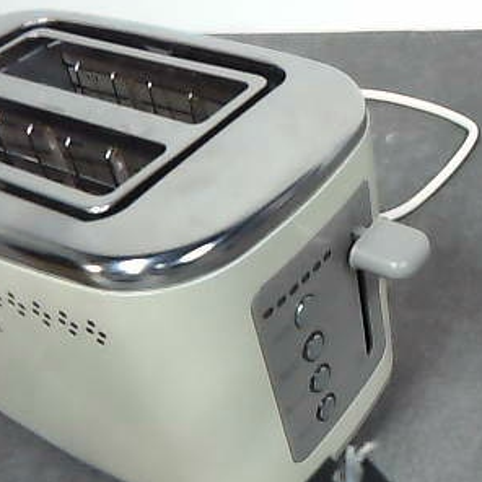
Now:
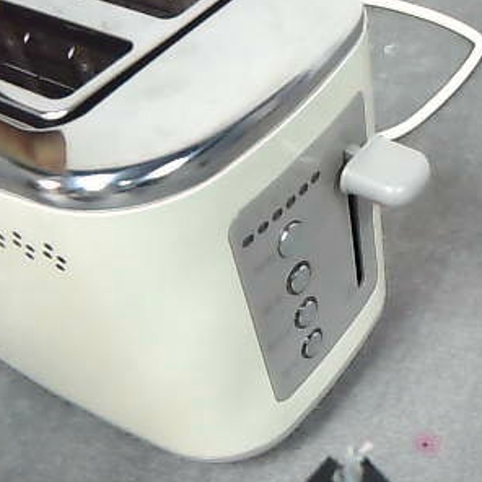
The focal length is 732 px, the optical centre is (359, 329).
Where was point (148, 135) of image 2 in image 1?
[182, 224]
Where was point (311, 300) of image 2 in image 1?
[325, 366]
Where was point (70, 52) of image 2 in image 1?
[108, 154]
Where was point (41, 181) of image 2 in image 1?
[87, 266]
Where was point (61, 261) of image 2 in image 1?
[101, 336]
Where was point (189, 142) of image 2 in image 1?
[217, 229]
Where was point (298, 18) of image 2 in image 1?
[309, 120]
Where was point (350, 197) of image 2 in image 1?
[359, 272]
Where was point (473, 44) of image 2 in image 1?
[467, 131]
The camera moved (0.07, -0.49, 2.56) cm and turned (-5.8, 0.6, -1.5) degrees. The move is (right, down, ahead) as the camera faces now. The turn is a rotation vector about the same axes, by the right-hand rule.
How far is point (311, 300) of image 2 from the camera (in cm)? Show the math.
Match in image 1: (325, 366)
Lens distortion: small
With the camera's turn undone = (325, 366) rotated by (5.8, -0.6, 1.5) degrees = (317, 291)
Shift in y = 291 - 300 = -9 px, too small to triangulate
Depth by eye ≈ 29.8 cm
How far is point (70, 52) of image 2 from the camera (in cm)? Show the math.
Match in image 1: (108, 154)
Lens distortion: small
With the camera's turn undone = (108, 154) rotated by (5.8, -0.6, 1.5) degrees = (97, 66)
Shift in x = 97 - 70 = 27 px
Pixels from centre = 97 - 359 = -262 px
Depth = (focal length * move right - pixels from centre * move ahead) / shift = (732 * 0.07 - (-262) * 2.56) / 27 = (51.24 - (-670.72)) / 27 = 721.96 / 27 = 26.7 cm
